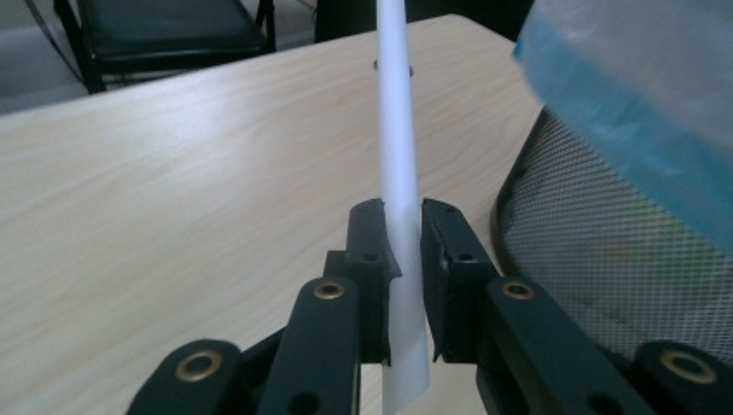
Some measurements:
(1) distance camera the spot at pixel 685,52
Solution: 11.4 centimeters
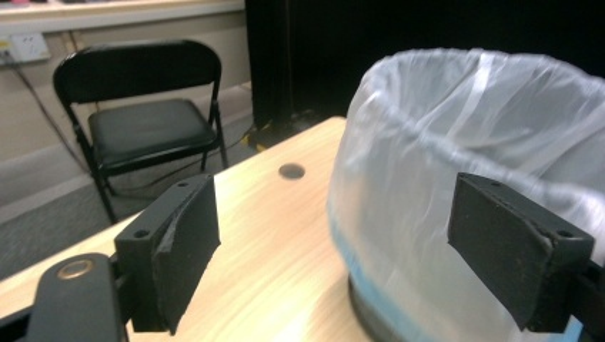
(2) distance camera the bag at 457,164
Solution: 16.0 centimeters
